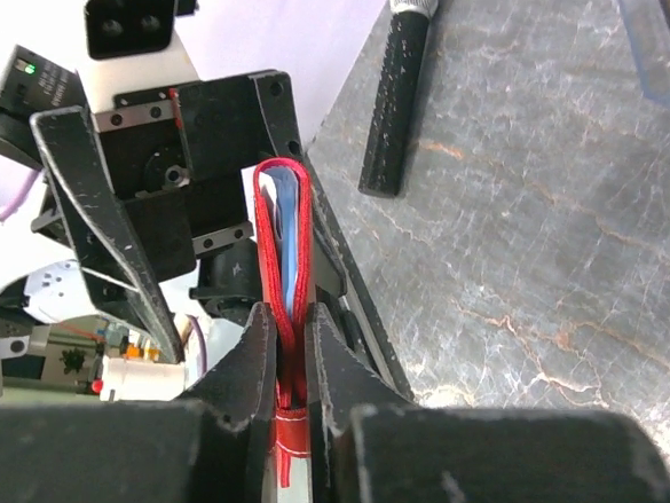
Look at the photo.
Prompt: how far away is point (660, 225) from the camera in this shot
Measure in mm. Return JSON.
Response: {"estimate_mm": 288}

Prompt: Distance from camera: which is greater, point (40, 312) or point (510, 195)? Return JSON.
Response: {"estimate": "point (40, 312)"}

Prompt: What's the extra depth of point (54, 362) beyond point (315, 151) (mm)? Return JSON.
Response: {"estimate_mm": 4155}

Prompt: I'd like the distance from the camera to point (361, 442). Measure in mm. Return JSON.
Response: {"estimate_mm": 32}

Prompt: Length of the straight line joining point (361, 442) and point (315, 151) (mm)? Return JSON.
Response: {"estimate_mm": 697}

